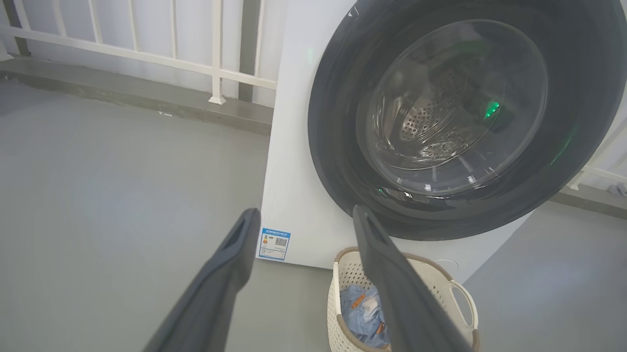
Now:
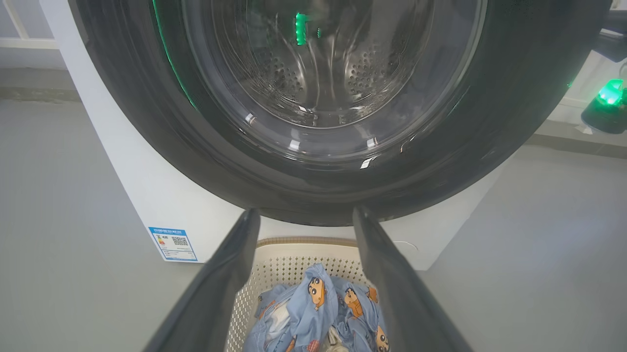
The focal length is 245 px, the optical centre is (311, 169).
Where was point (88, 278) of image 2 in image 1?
[190, 267]
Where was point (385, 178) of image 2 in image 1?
[461, 209]
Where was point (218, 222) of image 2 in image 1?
[320, 229]
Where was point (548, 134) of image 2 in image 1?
hidden
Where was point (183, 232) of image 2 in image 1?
[288, 235]
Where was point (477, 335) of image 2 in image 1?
[497, 339]
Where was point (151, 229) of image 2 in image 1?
[264, 229]
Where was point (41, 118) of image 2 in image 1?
[106, 116]
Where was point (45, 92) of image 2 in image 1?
[110, 92]
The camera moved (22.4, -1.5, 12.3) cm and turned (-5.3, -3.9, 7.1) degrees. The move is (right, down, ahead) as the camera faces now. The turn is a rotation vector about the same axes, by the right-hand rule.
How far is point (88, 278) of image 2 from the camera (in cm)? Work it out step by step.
Same point in image 1: (190, 267)
Lens distortion: too large to triangulate
Depth ≈ 45.6 cm
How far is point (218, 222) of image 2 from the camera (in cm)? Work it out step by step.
Same point in image 1: (320, 229)
Lens distortion: small
Without the rotation = (320, 229) rotated by (5.3, 3.9, -7.1) degrees = (342, 203)
Shift in x = 342 - 218 = 124 px
Pixels from centre = 342 - 311 = 31 px
Depth = (focal length · move right - pixels from centre · move ahead) / shift = (245 · 22.4 - 31 · 12.3) / 124 = (5488 - 381.3) / 124 = 5106.7 / 124 = 41.2 cm
